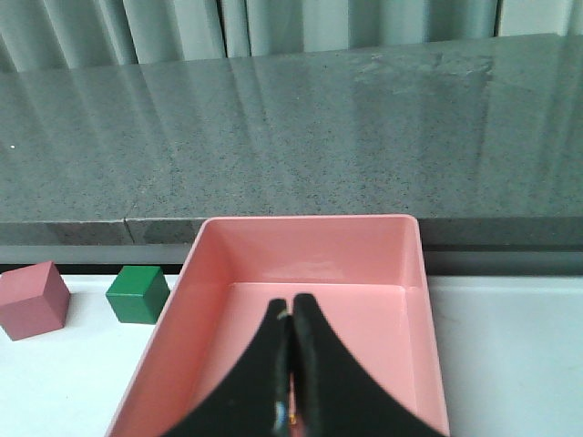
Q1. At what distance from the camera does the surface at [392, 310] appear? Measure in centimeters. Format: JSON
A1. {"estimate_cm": 50.9}

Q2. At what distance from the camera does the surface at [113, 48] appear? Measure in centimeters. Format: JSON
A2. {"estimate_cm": 114.7}

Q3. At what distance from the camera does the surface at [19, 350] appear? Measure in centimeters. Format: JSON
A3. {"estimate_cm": 53.0}

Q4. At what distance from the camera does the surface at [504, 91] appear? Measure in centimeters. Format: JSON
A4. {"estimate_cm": 74.3}

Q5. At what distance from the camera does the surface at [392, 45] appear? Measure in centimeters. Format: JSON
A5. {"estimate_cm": 100.9}

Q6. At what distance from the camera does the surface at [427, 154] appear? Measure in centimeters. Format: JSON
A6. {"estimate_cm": 60.5}

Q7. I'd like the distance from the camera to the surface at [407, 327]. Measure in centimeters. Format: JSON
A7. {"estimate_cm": 48.8}

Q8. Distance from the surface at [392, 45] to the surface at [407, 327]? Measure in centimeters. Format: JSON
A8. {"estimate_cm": 72.4}

